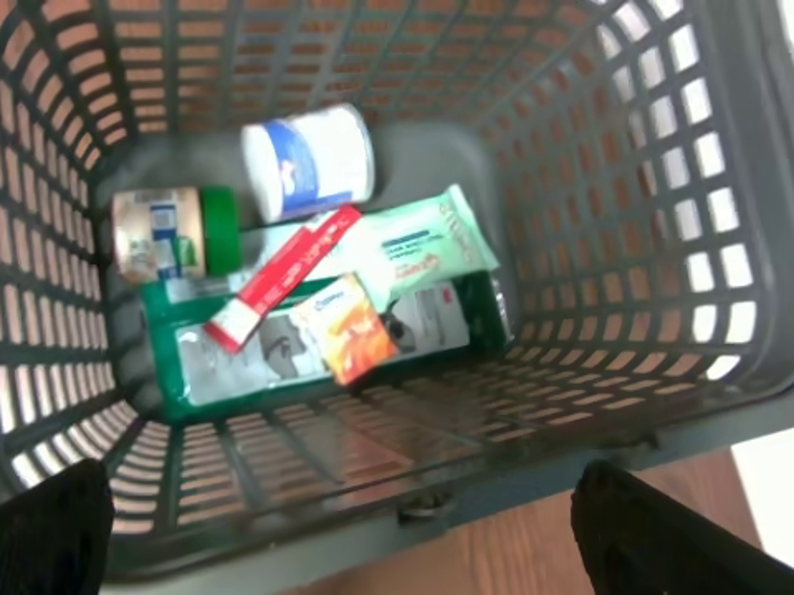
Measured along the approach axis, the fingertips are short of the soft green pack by 36.2 centimetres.
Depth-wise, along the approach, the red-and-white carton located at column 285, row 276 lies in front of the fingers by 32.2 centimetres.
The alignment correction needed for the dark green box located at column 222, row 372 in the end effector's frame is 9.1 centimetres left and 16.1 centimetres down.
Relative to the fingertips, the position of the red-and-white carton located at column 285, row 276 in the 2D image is higher.
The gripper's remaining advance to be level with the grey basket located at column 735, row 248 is 23.2 centimetres.
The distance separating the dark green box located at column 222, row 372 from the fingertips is 33.2 centimetres.
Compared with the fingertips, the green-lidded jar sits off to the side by 11.3 centimetres left.
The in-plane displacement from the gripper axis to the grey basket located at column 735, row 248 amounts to 23.8 centimetres right and 4.2 centimetres down.
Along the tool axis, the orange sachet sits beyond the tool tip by 29.5 centimetres.
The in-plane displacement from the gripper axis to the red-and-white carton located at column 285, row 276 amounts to 4.5 centimetres left and 10.1 centimetres down.
